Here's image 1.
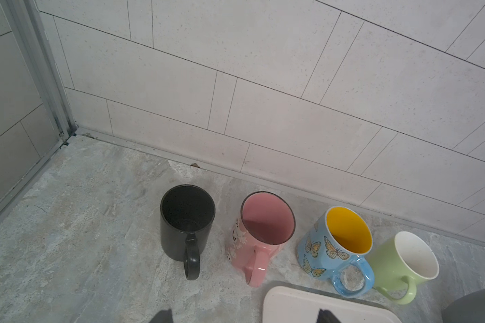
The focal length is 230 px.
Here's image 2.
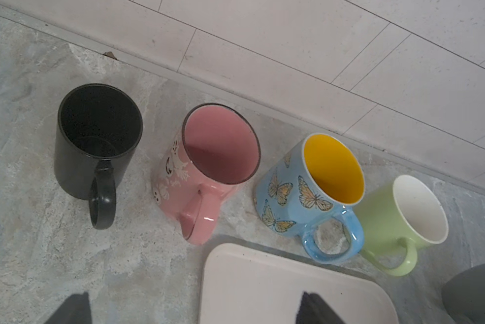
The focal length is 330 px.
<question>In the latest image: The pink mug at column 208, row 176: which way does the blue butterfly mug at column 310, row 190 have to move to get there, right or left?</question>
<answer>left</answer>
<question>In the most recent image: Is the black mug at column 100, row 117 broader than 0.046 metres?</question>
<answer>yep</answer>
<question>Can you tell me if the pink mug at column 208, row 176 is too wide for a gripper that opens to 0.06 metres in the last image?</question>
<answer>yep</answer>
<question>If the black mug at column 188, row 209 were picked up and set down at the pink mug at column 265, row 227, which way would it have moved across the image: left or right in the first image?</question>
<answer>right</answer>
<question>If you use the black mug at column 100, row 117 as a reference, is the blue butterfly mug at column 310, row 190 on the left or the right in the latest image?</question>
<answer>right</answer>
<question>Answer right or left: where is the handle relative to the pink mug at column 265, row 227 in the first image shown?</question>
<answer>left</answer>
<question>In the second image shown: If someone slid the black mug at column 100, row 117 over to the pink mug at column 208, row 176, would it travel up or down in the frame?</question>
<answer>down</answer>
